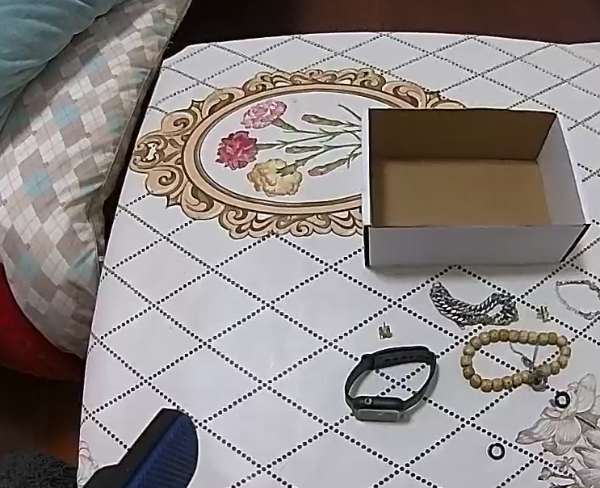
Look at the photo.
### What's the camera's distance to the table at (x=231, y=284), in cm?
It's about 42.5 cm away.

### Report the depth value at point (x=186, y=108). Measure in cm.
That's 53.1 cm.

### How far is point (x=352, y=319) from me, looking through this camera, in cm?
The camera is 39.7 cm from point (x=352, y=319).

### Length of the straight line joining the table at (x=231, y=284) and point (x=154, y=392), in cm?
I'd say 11.3 cm.

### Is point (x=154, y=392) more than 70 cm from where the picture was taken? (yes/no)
no

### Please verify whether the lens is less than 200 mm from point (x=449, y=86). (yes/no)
no

